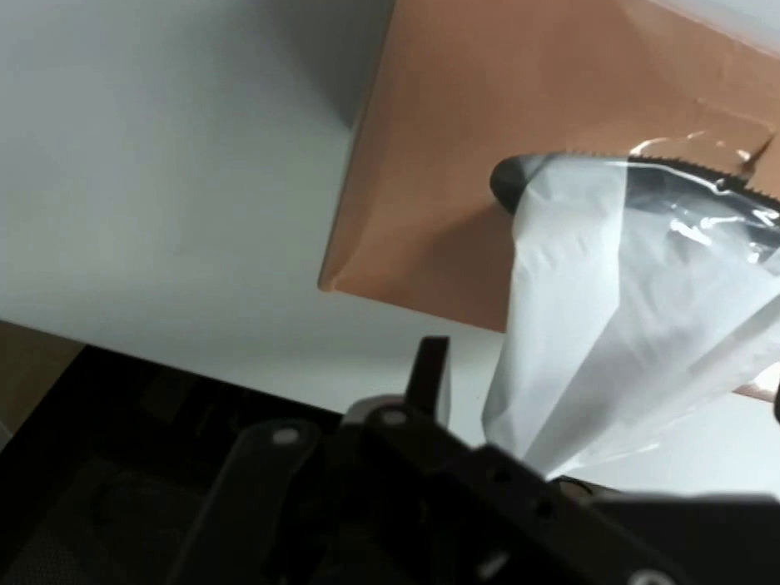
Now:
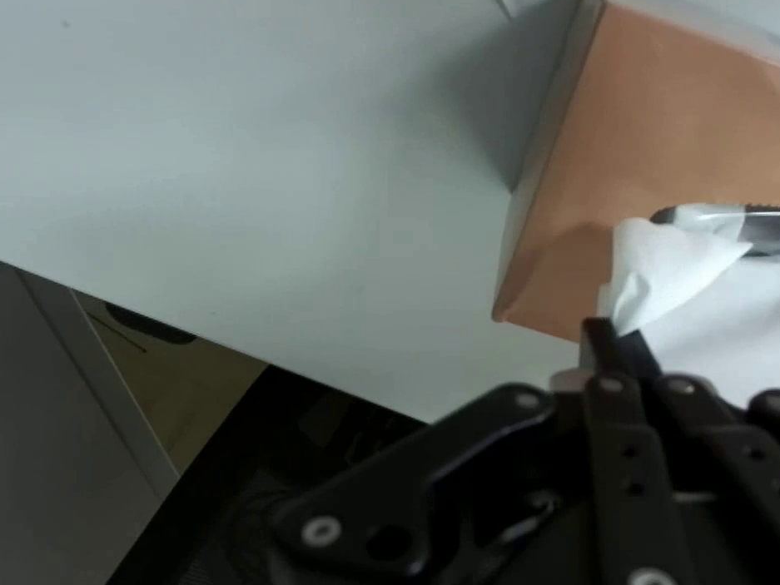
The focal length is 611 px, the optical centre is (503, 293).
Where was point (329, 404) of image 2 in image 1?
[174, 377]
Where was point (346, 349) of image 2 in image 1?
[176, 321]
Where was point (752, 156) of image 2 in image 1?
[604, 99]
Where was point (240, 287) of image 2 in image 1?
[28, 253]
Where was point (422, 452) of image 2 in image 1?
on the gripper
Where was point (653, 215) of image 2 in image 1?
[496, 167]
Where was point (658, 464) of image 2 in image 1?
on the gripper
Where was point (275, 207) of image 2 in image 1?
[61, 154]
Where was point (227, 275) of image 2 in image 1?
[9, 238]
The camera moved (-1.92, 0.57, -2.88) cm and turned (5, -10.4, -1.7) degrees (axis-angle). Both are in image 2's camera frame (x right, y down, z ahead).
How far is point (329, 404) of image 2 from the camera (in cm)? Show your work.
In image 1: (174, 377)
Lens distortion: small
Without the rotation = (174, 377) rotated by (-5, 10.4, 1.7) degrees = (299, 416)
Disparity in x = 299 - 329 = -30 px
Pixels from centre = 299 - 503 = -204 px
Depth = (focal length × move right - pixels from centre × move ahead) / disparity = (611 × (-1.92) - (-204) × (-2.88)) / (-30) = (-1173.12 - 587.52) / (-30) = -1760.64 / (-30) = 58.7 cm
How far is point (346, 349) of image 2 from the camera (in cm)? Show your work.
In image 1: (176, 321)
Lens distortion: small
Without the rotation = (176, 321) rotated by (-5, 10.4, 1.7) degrees = (304, 363)
Disparity in x = 304 - 346 = -42 px
Pixels from centre = 304 - 503 = -199 px
Depth = (focal length × move right - pixels from centre × move ahead) / disparity = (611 × (-1.92) - (-199) × (-2.88)) / (-42) = (-1173.12 - 573.12) / (-42) = -1746.24 / (-42) = 41.6 cm
